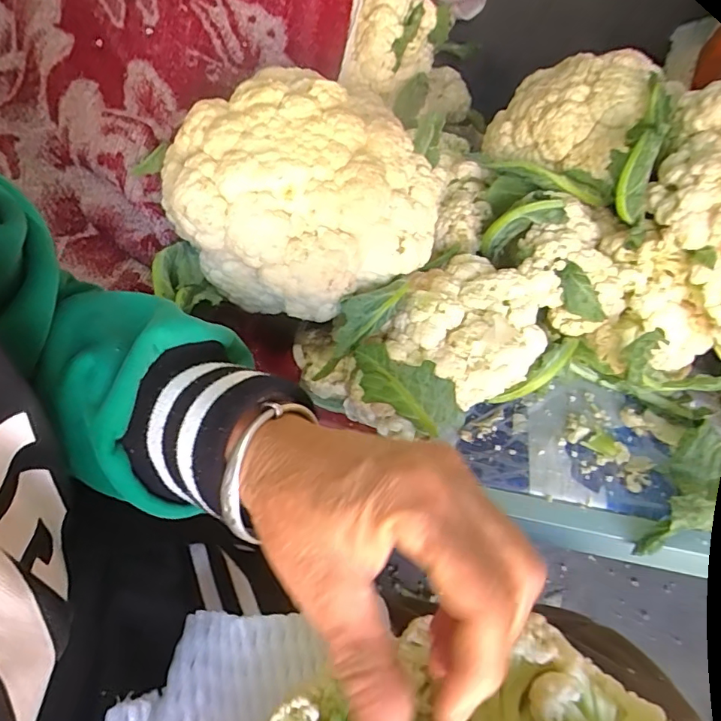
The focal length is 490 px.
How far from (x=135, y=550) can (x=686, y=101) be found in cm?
47.8

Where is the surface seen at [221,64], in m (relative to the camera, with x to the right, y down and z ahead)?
(-0.113, -0.242, 0.404)

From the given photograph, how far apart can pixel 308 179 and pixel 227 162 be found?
4.9 centimetres

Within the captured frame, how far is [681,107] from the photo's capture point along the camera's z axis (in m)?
0.37

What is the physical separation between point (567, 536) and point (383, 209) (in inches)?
11.07

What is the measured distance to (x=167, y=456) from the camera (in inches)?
8.16

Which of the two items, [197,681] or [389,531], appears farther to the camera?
[197,681]

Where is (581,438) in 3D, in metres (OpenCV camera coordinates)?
(0.187, 0.066, 0.419)

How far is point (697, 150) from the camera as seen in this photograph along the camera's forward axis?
353 mm

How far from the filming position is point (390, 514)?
6.05 inches

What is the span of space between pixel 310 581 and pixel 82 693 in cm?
12.4

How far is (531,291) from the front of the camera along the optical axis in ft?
1.17

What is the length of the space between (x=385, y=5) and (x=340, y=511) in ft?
1.54

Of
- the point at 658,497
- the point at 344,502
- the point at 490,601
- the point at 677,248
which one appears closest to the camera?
the point at 490,601

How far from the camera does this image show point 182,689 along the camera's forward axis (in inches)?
8.79

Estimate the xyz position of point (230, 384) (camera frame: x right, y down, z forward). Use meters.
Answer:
(-0.056, 0.011, 0.214)

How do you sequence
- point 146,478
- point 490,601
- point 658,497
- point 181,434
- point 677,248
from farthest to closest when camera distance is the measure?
point 658,497 → point 677,248 → point 146,478 → point 181,434 → point 490,601

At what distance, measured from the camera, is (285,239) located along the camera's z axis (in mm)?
302

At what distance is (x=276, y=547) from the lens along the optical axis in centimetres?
17.4

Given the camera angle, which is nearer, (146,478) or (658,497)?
(146,478)

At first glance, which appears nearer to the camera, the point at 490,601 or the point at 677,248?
the point at 490,601

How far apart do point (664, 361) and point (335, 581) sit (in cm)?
35.0

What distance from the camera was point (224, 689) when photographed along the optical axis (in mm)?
225
